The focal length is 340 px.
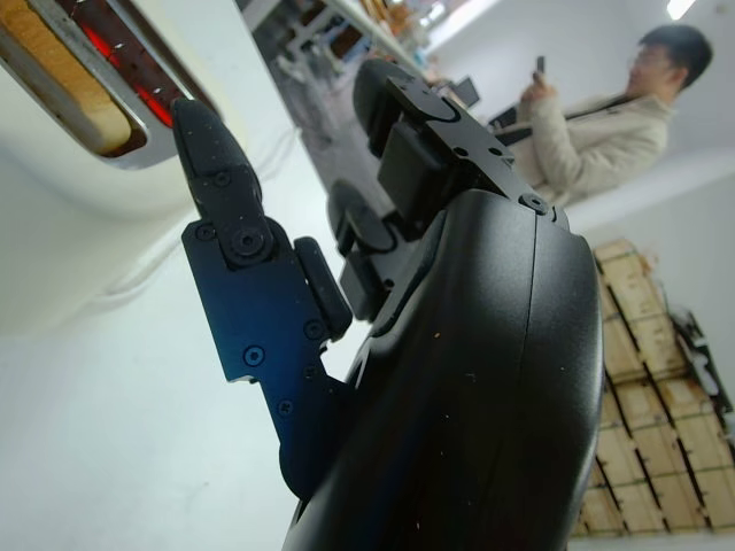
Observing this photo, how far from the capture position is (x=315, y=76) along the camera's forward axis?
2.369 meters

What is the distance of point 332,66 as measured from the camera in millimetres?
2512

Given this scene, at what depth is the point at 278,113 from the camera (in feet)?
1.803

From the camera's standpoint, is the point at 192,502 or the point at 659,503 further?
the point at 659,503

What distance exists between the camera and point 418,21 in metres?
1.717

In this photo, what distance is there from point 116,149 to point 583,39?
347.5 cm

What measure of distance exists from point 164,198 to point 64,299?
104mm

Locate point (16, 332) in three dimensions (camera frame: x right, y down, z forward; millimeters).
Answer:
(-197, 37, 196)

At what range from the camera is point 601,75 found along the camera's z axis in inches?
99.73

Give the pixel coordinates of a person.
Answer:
(597, 115)

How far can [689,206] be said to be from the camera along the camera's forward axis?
6.824 feet

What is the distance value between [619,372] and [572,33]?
250.0 cm

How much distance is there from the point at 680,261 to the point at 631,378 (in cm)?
79.8

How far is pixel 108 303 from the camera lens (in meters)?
0.249

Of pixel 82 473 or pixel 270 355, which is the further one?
pixel 82 473

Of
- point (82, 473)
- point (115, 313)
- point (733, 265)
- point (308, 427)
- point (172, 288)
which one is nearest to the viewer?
point (308, 427)

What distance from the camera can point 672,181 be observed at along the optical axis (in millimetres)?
2128

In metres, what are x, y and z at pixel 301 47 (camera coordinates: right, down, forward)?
(-0.364, -1.491, 2.312)
